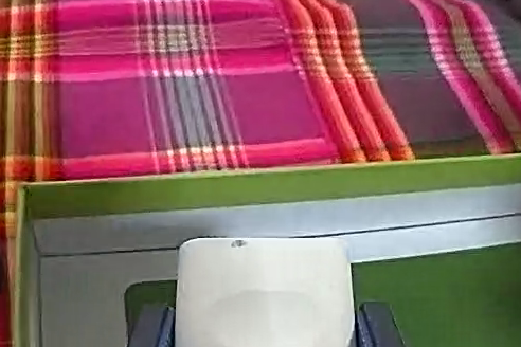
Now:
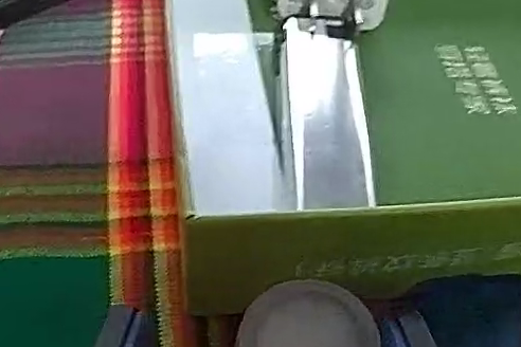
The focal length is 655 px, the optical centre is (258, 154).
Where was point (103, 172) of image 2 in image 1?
out of view
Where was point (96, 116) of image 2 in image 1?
out of view
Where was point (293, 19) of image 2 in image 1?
out of view
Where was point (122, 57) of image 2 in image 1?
out of view
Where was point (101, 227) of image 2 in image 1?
out of view
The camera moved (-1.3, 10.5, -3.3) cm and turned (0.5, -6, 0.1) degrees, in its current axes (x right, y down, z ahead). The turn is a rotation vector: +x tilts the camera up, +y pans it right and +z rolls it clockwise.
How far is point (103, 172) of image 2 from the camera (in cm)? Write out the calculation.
Same point in image 1: out of view, so can't triangulate
Depth by eye ≈ 16.2 cm
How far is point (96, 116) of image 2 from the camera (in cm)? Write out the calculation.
Same point in image 1: out of view, so can't triangulate
Depth by eye ≈ 17.4 cm
